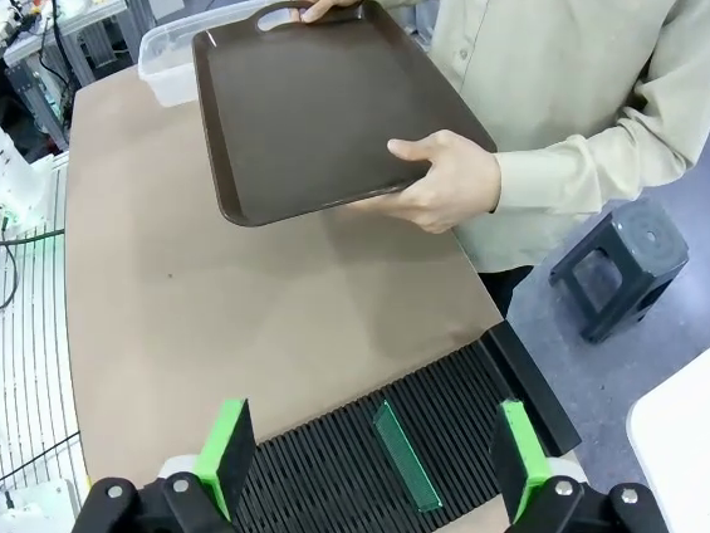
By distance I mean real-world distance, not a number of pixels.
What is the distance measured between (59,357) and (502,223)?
80.1 cm

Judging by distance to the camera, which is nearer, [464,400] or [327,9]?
[464,400]

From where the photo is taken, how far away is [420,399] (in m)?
0.518

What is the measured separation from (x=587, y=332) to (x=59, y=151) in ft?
8.668

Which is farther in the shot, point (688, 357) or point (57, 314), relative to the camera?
point (688, 357)

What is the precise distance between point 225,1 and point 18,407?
2.889m

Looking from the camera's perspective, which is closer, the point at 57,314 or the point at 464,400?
the point at 464,400

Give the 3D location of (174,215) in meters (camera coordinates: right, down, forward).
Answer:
(-0.291, -0.083, 0.685)

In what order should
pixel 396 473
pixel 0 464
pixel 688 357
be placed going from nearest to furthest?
1. pixel 396 473
2. pixel 0 464
3. pixel 688 357

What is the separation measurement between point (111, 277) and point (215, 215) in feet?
0.632

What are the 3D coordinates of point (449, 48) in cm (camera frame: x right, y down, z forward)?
(12.5, -29.6, 55.3)

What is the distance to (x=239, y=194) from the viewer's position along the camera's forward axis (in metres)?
0.440

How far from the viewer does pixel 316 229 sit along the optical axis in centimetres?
66.2

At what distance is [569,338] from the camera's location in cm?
147.7

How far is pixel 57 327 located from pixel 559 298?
1.567 m

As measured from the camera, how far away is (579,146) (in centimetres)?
40.4

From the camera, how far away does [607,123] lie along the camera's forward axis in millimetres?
461

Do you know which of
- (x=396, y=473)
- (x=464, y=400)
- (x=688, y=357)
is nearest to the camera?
(x=396, y=473)

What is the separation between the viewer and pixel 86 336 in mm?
584

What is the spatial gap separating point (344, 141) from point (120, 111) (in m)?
0.629

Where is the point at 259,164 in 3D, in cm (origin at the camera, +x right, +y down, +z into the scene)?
(-10.1, -10.9, 46.3)

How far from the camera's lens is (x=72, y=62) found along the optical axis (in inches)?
60.53

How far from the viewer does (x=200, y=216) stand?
0.681 m
